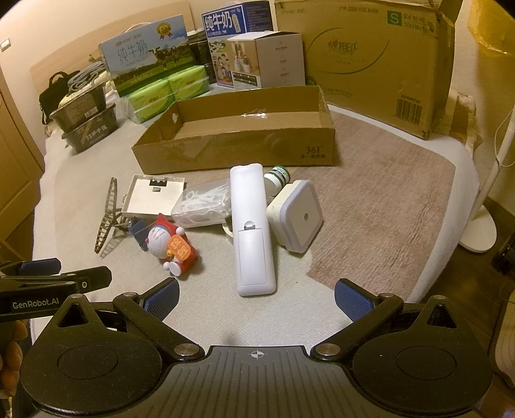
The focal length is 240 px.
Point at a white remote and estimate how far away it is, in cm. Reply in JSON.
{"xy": [251, 230], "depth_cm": 23.9}
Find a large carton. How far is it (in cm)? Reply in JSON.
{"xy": [267, 58], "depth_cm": 42.1}
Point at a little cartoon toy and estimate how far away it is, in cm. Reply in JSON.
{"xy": [167, 241], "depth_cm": 25.1}
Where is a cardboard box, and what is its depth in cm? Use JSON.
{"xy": [270, 113], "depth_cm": 49.4}
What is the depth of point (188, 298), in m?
0.241
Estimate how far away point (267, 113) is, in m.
0.497
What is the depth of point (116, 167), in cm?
45.4
